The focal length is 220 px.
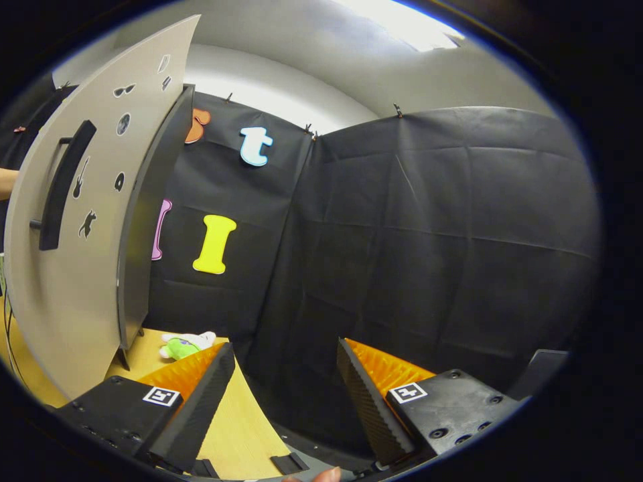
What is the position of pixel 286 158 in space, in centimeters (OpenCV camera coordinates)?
(-18.3, -53.7, 112.8)

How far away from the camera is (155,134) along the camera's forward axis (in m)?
0.33

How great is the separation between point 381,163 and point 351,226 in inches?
13.23

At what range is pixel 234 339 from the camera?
1042 mm

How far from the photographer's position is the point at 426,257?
2.179ft

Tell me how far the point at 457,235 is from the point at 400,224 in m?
0.22

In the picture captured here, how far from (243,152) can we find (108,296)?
95.2cm

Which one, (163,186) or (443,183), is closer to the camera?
(163,186)

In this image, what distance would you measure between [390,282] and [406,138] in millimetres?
661

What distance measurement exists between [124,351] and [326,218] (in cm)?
97.5

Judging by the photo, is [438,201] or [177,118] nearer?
[177,118]

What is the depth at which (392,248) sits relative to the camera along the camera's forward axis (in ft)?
2.47

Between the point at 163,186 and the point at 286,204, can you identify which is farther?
the point at 286,204

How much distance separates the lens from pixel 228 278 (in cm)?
99.5

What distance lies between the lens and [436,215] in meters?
0.66

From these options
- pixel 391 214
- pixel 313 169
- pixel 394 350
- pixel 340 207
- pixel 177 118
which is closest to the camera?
pixel 177 118

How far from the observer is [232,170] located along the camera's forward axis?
941mm

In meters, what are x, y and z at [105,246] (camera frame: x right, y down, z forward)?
(-0.376, 0.007, 0.233)

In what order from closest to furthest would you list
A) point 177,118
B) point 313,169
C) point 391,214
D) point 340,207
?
1. point 177,118
2. point 391,214
3. point 340,207
4. point 313,169

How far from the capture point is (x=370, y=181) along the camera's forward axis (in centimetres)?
86.4

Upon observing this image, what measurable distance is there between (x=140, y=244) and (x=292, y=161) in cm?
95.9

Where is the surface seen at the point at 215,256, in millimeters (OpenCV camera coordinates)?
(-509, 82, 940)

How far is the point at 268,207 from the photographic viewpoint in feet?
3.59
